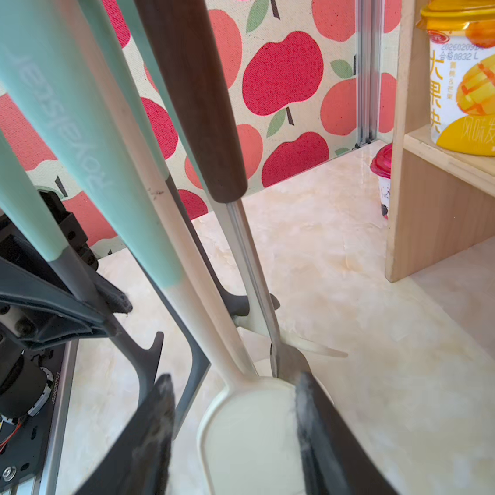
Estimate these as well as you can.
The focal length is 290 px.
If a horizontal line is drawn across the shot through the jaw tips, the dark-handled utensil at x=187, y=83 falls above it.
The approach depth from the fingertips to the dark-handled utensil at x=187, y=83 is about 4.3 cm.
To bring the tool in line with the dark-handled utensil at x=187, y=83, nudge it left.
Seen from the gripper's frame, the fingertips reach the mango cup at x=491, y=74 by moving 17.2 cm to the right, 8.3 cm up and 15.6 cm forward.
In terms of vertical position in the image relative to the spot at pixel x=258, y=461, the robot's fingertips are further up.
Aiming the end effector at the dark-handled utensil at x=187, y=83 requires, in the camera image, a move up.
